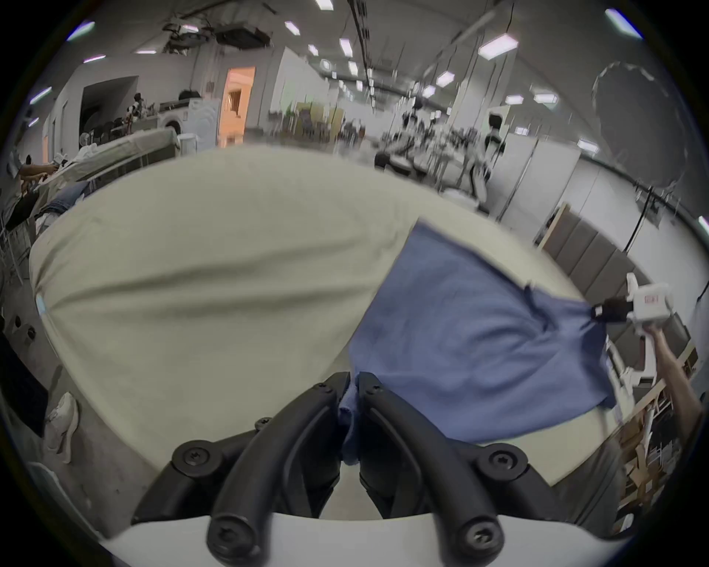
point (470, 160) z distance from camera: 2061 millimetres
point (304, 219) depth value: 338 millimetres
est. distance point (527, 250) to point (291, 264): 1125 millimetres
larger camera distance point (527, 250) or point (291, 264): point (527, 250)
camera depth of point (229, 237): 251 millimetres
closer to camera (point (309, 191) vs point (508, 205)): point (309, 191)
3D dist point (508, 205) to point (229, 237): 3870 millimetres
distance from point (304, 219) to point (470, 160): 2721 millimetres
